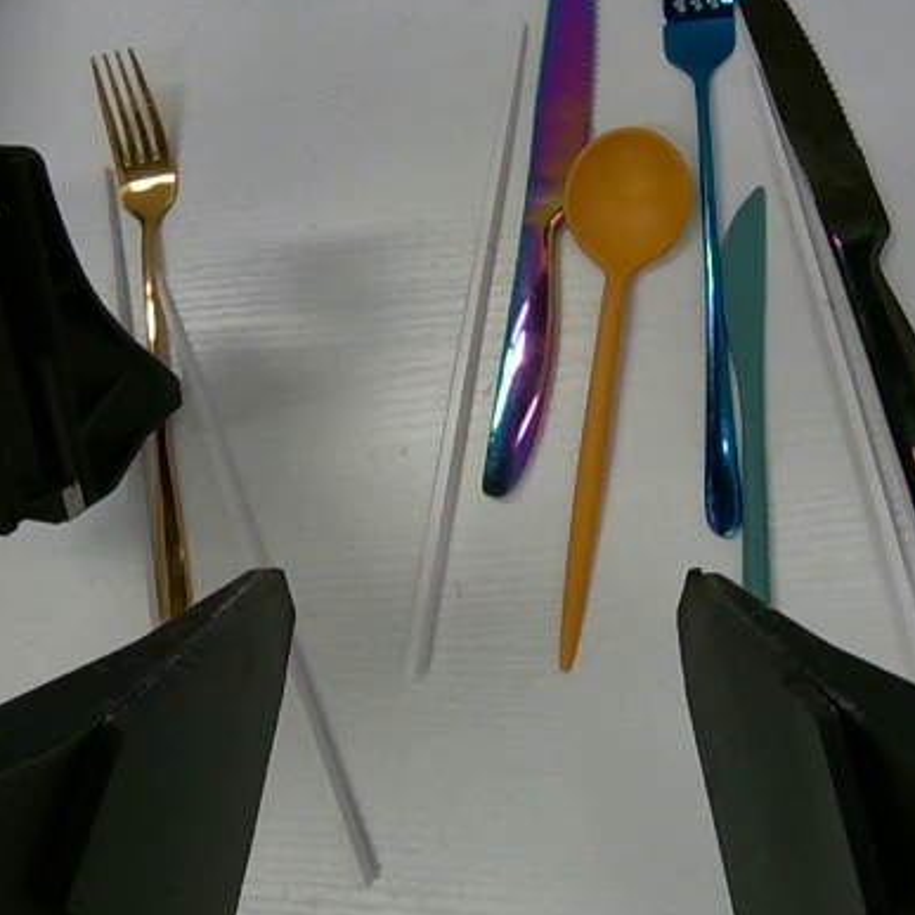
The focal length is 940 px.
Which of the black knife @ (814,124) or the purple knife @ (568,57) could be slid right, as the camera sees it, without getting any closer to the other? the black knife
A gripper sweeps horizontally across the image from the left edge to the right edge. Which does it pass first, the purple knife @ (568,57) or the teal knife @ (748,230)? the purple knife
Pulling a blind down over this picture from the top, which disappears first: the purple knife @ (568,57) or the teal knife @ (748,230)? the purple knife
